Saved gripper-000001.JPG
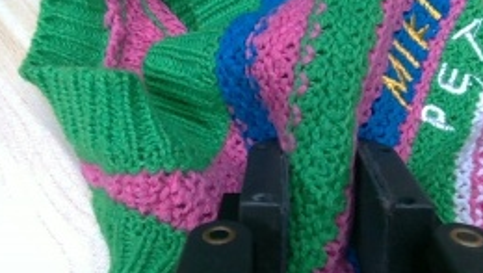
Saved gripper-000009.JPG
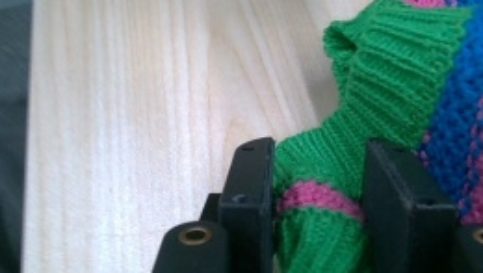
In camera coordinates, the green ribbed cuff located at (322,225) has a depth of 78mm.
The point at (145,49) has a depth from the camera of 155mm.
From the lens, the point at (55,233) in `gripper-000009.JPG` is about 125mm away.
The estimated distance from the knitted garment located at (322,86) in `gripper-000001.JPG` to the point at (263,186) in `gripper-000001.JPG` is 27mm.
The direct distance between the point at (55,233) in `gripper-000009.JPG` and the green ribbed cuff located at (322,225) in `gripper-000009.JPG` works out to 86mm.
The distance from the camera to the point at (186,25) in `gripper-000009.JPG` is 158mm.
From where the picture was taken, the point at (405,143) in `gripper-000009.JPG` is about 80mm away.
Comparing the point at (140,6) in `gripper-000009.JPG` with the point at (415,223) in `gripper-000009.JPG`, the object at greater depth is the point at (140,6) in `gripper-000009.JPG`.
